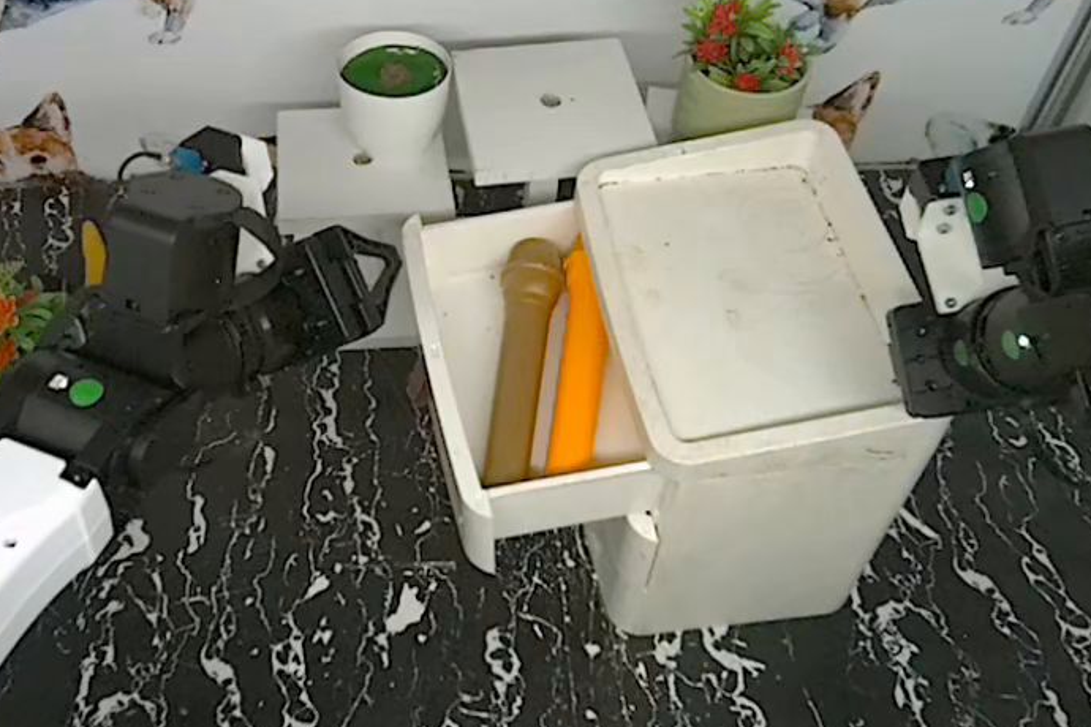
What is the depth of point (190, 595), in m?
0.94
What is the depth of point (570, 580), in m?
0.96
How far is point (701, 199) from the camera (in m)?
0.90
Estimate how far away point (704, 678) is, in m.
0.90
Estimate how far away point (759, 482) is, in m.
0.75
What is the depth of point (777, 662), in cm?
90.9
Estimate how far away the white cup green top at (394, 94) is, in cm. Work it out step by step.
Edges: (394, 27), (394, 160)
True size ≈ 12.0 cm
Size in the image = 160 − 27 = 133 px
Focal length ≈ 1180 px
Depth = focal length × true size ÷ size in the image = 1180 × 12.0 ÷ 133 = 106.5 cm
